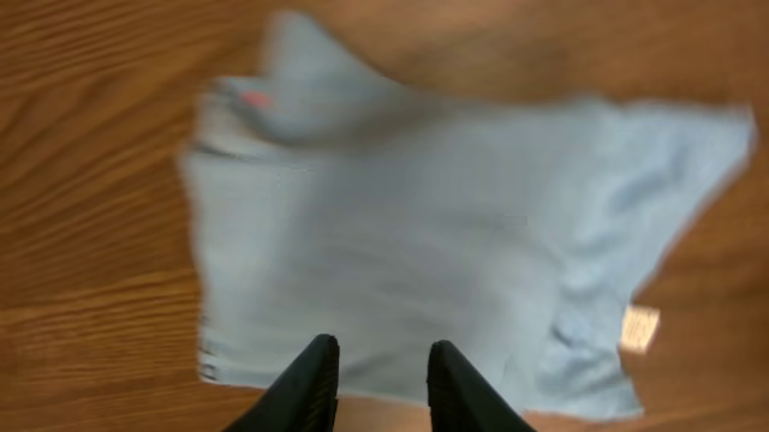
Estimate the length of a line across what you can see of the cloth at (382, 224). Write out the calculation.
Physical size ≈ 27.5 cm
Endpoints: (185, 182), (645, 281)
Size in the image = sqrt((645 - 185)^2 + (281 - 182)^2) = 471 px
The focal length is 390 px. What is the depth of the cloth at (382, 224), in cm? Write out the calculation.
Distance = focal length * physical size / size in the image = 390 * 27.5 / 471 = 22.8 cm
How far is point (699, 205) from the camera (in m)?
0.212
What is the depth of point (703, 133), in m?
0.201
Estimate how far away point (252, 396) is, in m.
0.269
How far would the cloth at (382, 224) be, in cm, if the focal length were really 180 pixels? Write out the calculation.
Distance = focal length * physical size / size in the image = 180 * 27.5 / 471 = 10.5 cm
